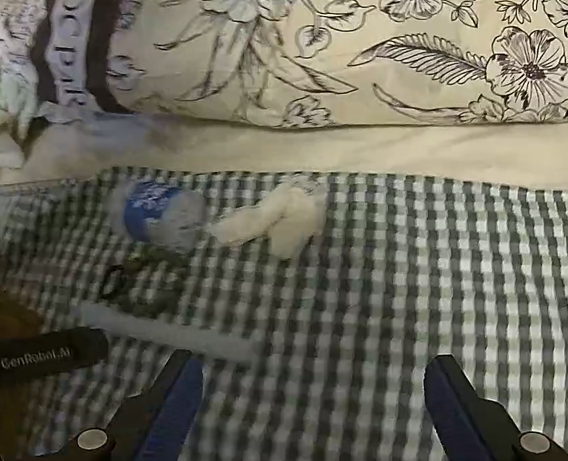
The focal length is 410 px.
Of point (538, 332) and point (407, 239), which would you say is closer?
point (538, 332)

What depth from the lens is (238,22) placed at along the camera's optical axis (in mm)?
369

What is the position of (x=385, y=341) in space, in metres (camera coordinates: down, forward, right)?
(0.085, 0.301, 0.077)

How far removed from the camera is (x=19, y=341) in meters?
0.152

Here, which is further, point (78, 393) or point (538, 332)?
point (78, 393)

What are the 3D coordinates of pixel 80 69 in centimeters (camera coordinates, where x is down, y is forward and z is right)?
(-18.7, 41.0, -23.6)

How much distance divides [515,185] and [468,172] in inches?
1.93

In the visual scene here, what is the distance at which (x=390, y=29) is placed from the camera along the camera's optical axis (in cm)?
34.9

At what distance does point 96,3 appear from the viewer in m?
0.377

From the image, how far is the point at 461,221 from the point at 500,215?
1.50 inches

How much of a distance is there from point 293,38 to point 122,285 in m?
0.293

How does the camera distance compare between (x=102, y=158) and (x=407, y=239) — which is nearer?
(x=407, y=239)

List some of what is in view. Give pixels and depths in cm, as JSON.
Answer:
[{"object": "bottle", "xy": [160, 210], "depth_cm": 35.9}, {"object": "folded floral quilt", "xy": [416, 2], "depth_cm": 33.9}]

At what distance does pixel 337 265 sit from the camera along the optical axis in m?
0.347

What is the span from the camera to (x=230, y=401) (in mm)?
299

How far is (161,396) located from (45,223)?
43.1 centimetres

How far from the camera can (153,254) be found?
401 millimetres

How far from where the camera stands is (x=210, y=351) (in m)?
0.328
